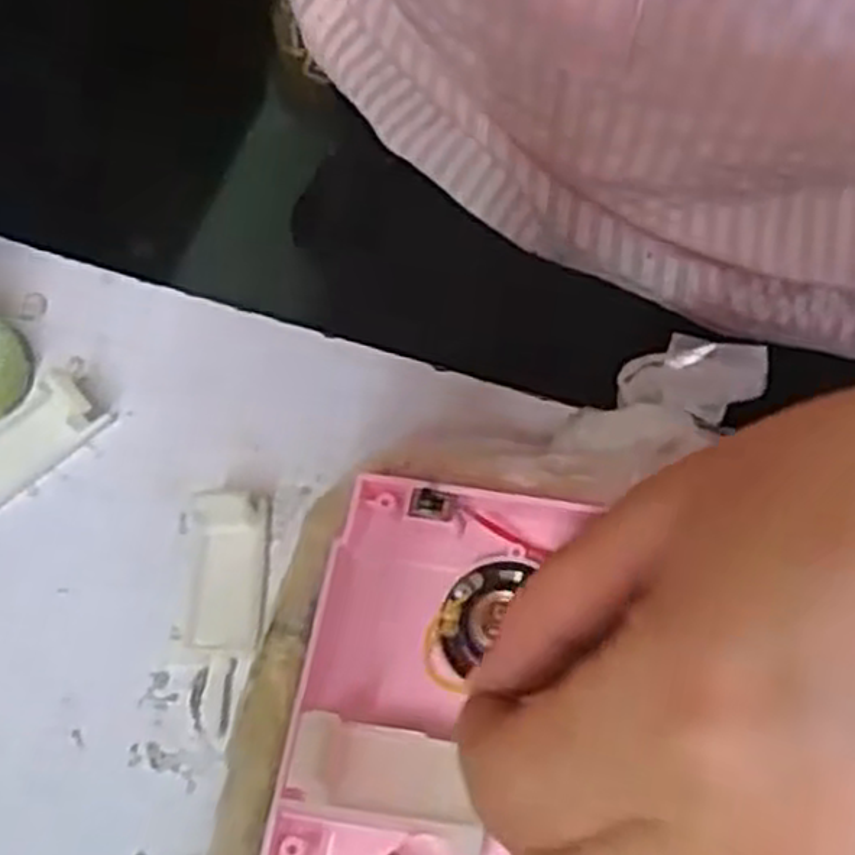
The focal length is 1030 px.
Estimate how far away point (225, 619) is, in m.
0.252
